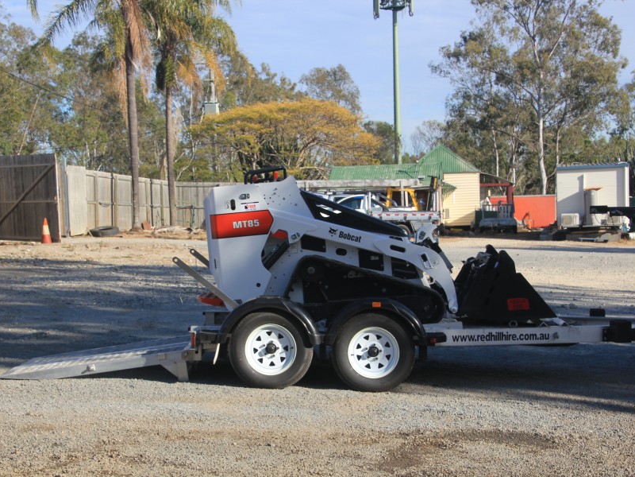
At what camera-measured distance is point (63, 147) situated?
2061 inches

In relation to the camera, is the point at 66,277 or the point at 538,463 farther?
the point at 66,277

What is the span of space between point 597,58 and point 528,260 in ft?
110

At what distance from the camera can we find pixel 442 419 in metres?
5.59

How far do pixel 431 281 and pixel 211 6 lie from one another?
2743cm

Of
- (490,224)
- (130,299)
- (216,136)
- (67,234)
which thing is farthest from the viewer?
(216,136)

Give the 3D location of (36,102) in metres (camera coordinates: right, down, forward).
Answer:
(-19.06, -9.25, 48.23)

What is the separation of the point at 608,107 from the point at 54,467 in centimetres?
5079

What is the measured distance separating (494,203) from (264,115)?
1878cm

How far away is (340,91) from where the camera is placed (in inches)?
2534

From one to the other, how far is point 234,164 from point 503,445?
1906 inches

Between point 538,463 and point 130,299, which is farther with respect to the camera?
point 130,299

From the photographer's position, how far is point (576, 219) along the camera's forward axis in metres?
31.4

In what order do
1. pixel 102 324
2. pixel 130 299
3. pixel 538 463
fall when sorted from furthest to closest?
pixel 130 299 > pixel 102 324 > pixel 538 463

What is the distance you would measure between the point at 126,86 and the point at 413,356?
2617cm

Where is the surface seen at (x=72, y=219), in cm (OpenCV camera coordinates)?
(-924, -73, 2679)

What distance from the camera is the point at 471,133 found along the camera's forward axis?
189 feet

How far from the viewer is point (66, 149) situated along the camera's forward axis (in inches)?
2087

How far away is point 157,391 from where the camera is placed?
255 inches

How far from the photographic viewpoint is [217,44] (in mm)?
33480

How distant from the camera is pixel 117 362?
6.83m

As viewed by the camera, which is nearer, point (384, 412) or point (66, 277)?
point (384, 412)

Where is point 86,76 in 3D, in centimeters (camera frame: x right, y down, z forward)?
(-1778, -1246, 5473)
